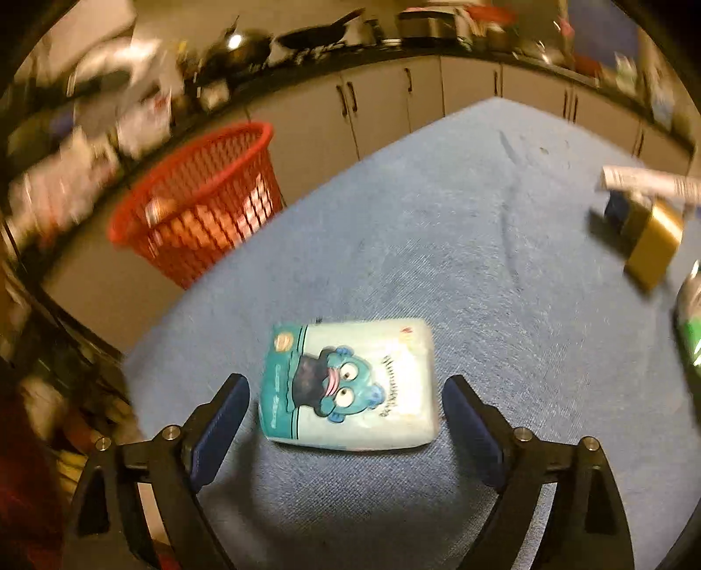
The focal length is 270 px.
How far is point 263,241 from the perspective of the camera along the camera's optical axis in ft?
0.62

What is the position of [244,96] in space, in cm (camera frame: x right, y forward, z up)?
(-28.6, 55.6, 58.6)

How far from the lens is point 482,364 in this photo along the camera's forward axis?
0.11 meters

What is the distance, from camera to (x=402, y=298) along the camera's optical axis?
0.454ft

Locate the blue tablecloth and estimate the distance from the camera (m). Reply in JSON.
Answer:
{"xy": [482, 219], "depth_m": 0.161}

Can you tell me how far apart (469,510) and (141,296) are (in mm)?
890

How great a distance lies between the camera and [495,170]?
0.19 metres

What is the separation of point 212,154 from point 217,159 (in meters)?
0.01

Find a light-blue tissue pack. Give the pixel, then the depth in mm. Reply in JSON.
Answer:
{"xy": [350, 385], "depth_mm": 97}

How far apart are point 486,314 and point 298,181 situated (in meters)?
0.90

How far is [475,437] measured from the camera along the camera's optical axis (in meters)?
0.07

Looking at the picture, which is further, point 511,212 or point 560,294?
point 511,212

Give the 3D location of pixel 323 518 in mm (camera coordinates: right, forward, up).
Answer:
(-9, 85, -89)

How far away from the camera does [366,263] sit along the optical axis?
157mm

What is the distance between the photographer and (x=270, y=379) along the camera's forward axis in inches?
4.10

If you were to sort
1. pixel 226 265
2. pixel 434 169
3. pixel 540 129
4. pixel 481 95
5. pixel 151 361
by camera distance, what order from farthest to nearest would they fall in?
pixel 481 95 → pixel 540 129 → pixel 434 169 → pixel 226 265 → pixel 151 361

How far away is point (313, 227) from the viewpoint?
186 millimetres

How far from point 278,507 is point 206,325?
0.12 metres

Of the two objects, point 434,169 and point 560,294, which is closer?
point 560,294
